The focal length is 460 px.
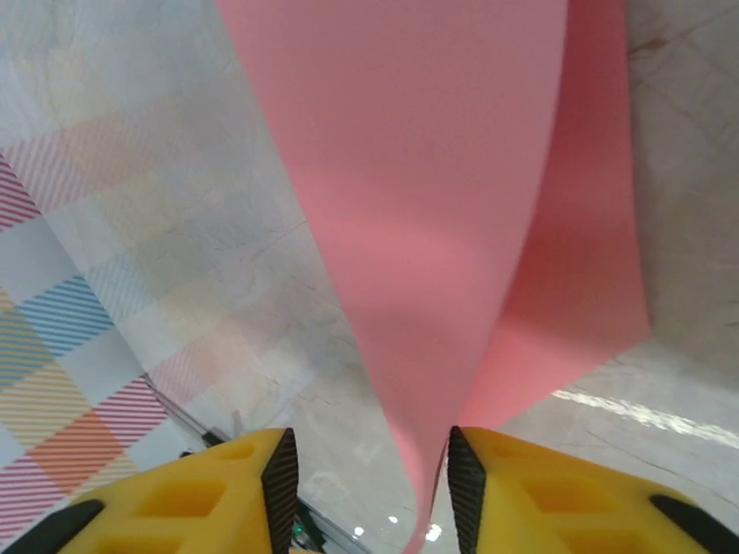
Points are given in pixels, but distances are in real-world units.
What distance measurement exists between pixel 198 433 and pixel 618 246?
23.53 inches

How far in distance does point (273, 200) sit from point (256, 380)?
16.0 centimetres

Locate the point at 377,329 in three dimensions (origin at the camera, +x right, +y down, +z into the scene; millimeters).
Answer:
(5, 18, 158)

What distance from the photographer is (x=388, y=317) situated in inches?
5.89

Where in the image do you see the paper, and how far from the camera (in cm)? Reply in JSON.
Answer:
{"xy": [427, 196], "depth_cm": 11.1}

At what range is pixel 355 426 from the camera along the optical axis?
217 millimetres

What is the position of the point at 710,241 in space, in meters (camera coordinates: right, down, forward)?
(0.057, -0.006, 0.074)

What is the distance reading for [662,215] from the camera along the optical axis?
3.02 inches

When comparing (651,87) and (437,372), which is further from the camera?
(437,372)

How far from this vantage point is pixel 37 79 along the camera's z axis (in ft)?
0.889

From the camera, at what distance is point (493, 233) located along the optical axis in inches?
4.04

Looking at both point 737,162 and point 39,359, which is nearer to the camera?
point 737,162

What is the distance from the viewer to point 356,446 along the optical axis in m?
0.229

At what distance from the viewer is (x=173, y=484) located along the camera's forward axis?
0.069 m

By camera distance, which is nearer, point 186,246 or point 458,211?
point 458,211

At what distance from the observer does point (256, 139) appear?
0.147 meters

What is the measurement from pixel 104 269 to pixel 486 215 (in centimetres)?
44.1

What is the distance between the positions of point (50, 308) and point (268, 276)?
0.536 meters
